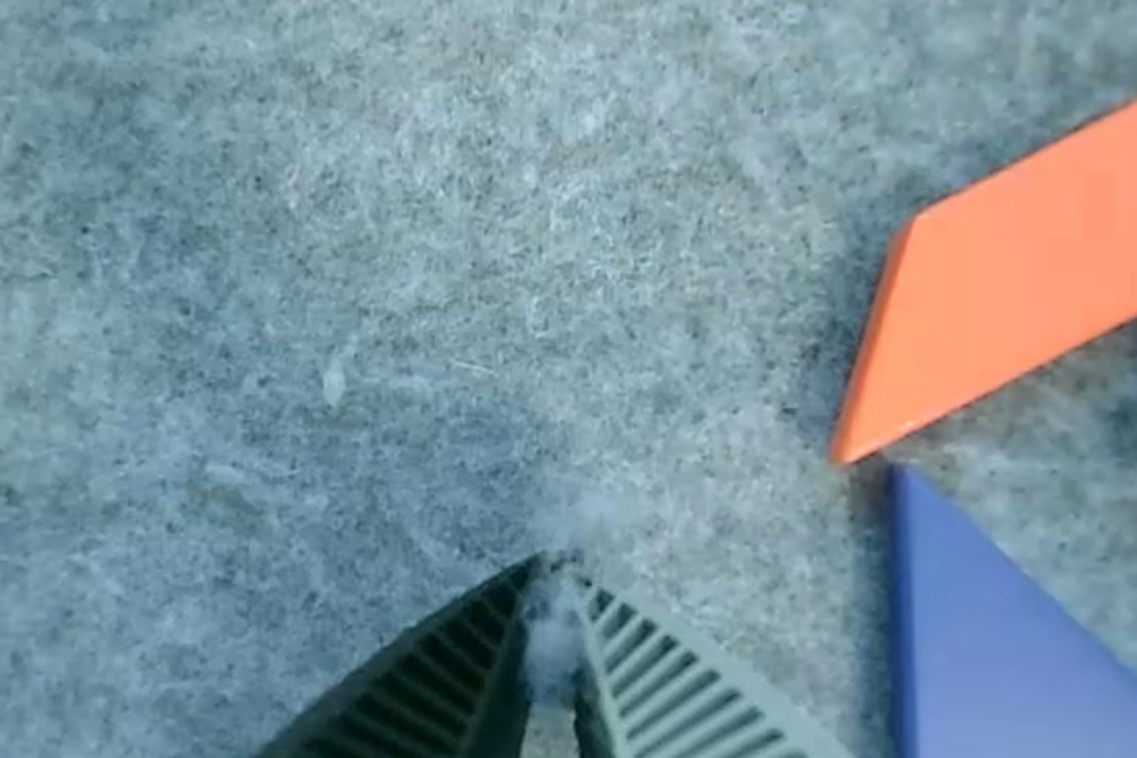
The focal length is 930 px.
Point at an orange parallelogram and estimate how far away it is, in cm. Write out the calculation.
Pixel: (1040, 251)
Opposite edges: (992, 177), (1079, 346)
Apparent size = sqrt((1079 - 992)**2 + (346 - 177)**2) = 190 px
True size ~ 2.4 cm
Distance = focal length * true size / apparent size = 930 * 2.4 / 190 = 11.7 cm
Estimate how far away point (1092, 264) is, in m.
0.12
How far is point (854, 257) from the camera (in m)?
0.13
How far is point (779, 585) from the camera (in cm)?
13.0
